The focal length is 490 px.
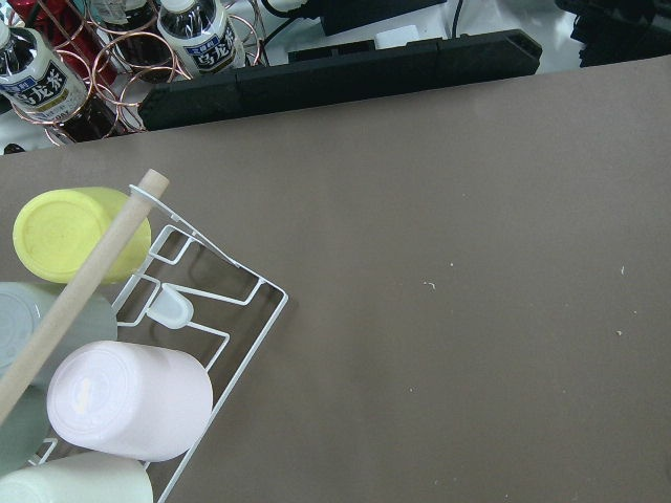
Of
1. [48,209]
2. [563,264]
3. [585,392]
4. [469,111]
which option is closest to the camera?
[48,209]

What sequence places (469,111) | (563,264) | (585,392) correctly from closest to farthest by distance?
(585,392) → (563,264) → (469,111)

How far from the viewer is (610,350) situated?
1.344ft

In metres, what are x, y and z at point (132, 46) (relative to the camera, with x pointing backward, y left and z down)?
(-0.554, 0.231, -0.237)

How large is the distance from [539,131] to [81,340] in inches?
16.80

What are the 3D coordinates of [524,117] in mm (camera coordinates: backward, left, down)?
(-470, -182, -132)

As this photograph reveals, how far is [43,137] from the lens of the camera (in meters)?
0.607

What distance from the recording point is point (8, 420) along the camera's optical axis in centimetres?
30.5

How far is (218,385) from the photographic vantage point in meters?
0.423

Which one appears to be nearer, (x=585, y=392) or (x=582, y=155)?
(x=585, y=392)

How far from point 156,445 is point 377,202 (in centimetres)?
27.5

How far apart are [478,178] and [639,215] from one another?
0.145 m

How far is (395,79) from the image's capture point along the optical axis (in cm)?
46.8

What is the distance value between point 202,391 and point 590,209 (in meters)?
0.366

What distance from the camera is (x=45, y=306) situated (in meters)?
0.293

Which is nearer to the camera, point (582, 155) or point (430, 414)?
point (430, 414)

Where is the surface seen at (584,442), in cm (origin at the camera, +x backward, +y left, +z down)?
(-39.3, -20.1, 15.2)

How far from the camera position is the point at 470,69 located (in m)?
0.471

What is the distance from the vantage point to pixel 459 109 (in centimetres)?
47.8

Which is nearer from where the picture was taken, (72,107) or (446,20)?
(72,107)

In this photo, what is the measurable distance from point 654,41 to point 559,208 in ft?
0.711

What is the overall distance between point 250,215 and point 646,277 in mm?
358

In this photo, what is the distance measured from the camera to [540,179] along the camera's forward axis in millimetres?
453
